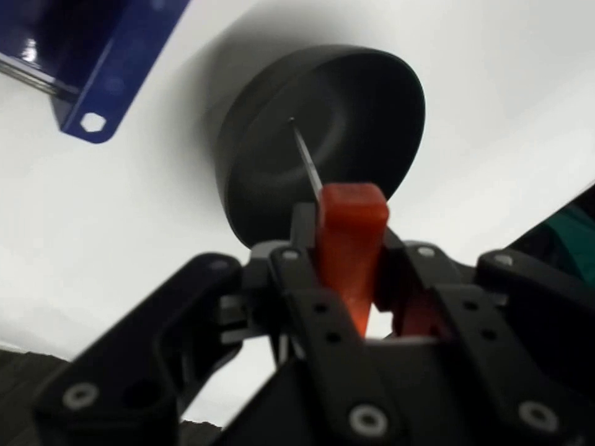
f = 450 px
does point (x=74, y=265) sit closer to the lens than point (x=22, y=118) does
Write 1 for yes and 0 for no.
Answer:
0
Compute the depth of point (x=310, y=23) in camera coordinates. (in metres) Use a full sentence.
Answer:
The range from the camera to point (x=310, y=23) is 0.301 metres.
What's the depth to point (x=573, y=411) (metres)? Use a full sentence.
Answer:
The distance between the lens and point (x=573, y=411) is 0.077 metres.
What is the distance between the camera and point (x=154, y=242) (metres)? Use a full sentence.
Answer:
In camera coordinates, point (x=154, y=242) has a depth of 0.350 metres.
